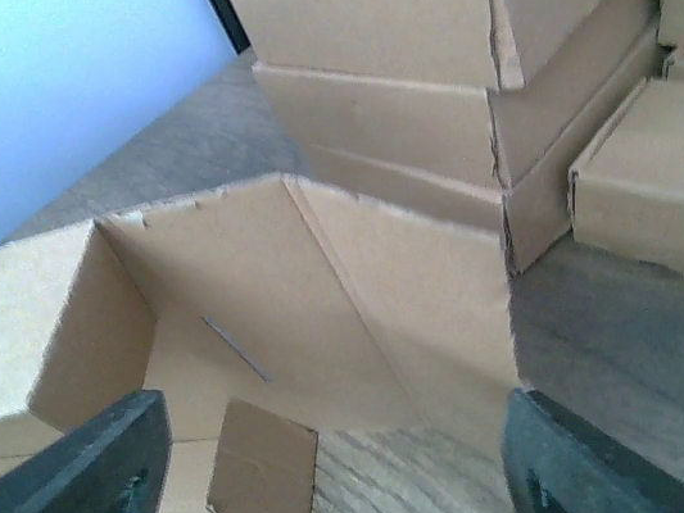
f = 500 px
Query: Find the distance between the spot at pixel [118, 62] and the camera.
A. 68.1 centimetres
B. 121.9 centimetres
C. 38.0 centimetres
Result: A
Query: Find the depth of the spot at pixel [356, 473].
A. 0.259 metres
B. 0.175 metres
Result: A
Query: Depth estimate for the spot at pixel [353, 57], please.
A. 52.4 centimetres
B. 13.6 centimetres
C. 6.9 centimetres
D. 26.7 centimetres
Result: D
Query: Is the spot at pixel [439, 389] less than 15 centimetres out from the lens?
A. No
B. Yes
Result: A
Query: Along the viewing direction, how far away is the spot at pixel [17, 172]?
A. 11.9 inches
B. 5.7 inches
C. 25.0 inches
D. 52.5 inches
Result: C
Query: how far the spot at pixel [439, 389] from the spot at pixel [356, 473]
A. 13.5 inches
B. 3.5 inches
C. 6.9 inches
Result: B
